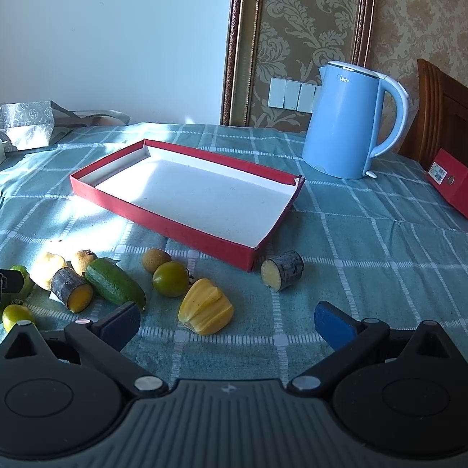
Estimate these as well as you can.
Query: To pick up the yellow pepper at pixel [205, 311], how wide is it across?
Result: Roughly 44 millimetres.
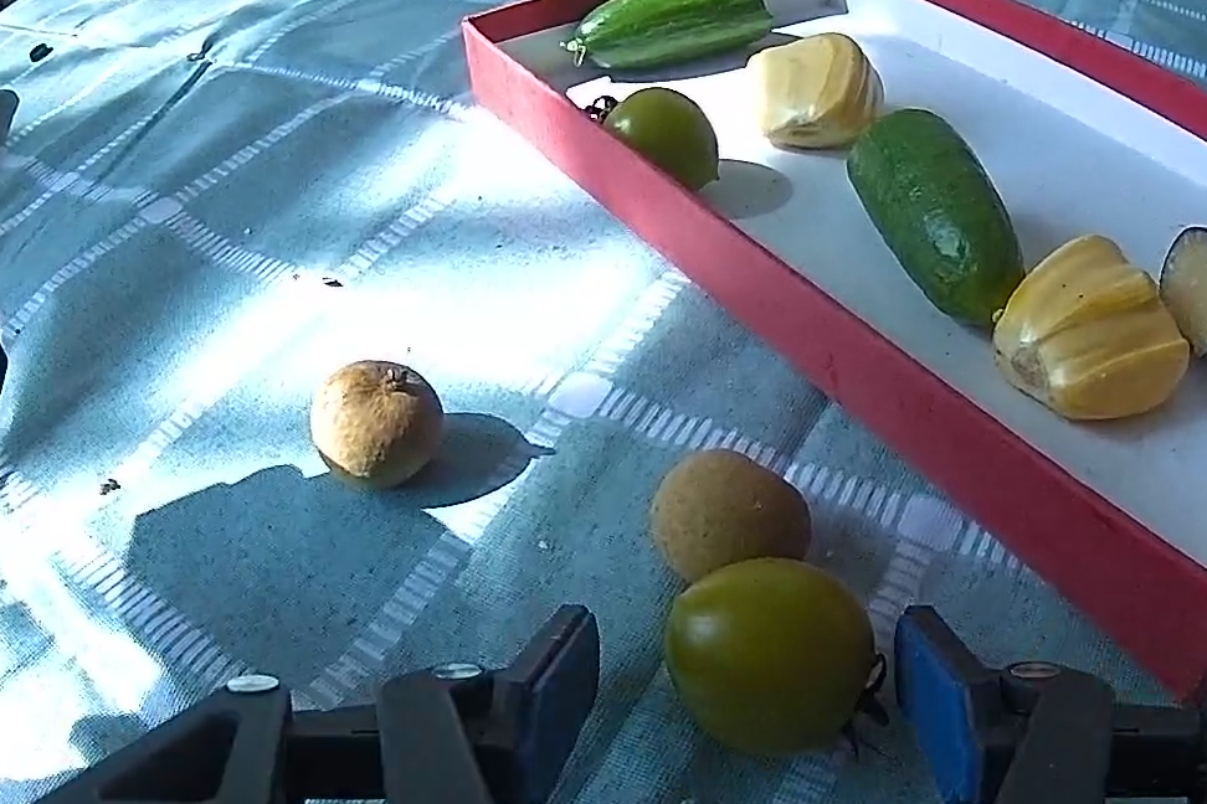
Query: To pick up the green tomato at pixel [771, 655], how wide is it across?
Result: Roughly 34 millimetres.
